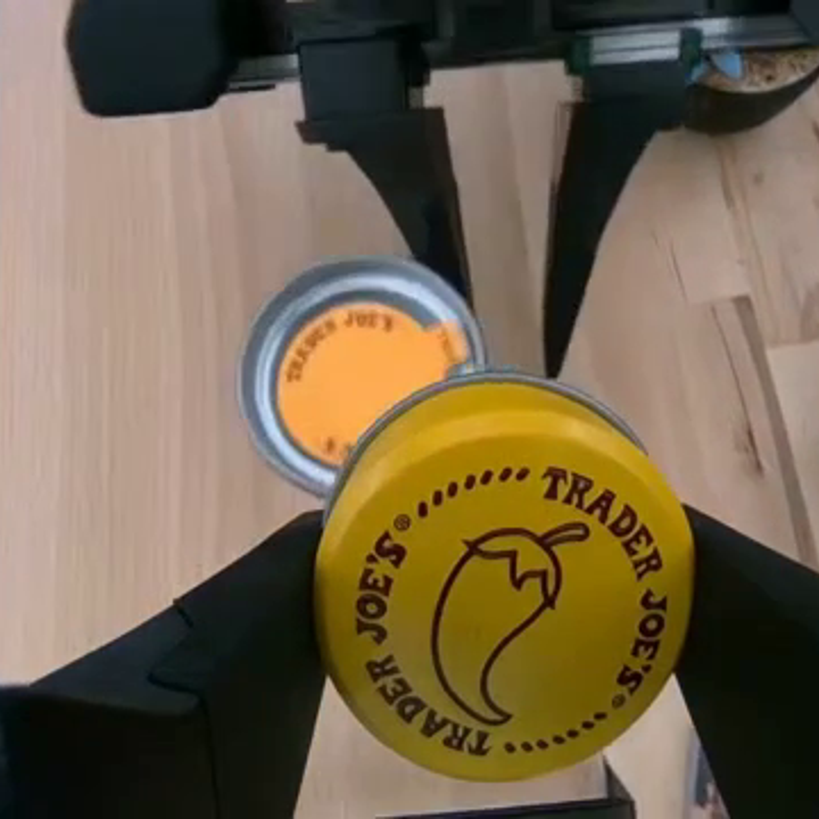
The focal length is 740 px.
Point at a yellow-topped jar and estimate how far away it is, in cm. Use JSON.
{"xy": [503, 604], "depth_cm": 8.7}
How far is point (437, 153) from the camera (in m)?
0.174
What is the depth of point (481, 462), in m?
0.083
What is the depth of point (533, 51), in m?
0.169
